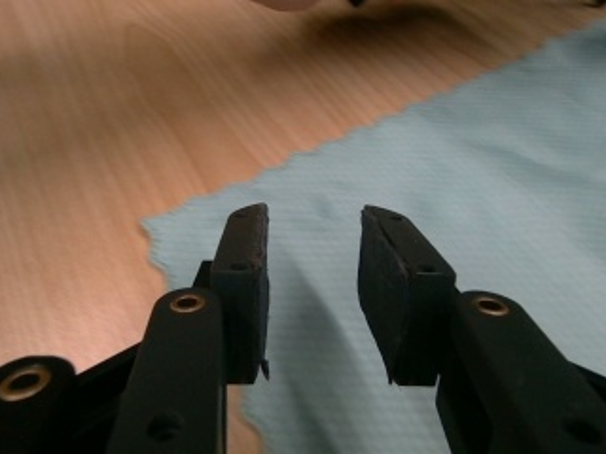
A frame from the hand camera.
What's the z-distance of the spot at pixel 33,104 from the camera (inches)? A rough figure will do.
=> 7
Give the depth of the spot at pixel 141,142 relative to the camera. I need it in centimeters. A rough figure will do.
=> 16
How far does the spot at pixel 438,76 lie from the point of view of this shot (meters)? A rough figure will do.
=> 0.19
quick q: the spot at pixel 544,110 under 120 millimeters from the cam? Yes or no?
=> No
